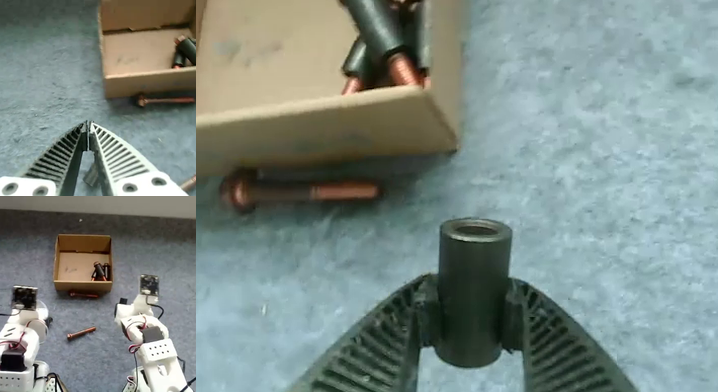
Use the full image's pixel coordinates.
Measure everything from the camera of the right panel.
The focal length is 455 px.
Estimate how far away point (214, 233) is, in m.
0.22
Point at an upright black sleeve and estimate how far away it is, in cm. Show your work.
Position in the image: (472, 275)
Edge pixels: (438, 291), (506, 294)
Size in pixels = sqrt((506 - 438)^2 + (294 - 291)^2) = 68 px
Physical size: about 1.7 cm
Depth = focal length * physical size / size in pixels = 455 * 1.7 / 68 = 11.4 cm
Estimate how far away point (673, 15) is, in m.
0.20
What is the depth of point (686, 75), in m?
0.19
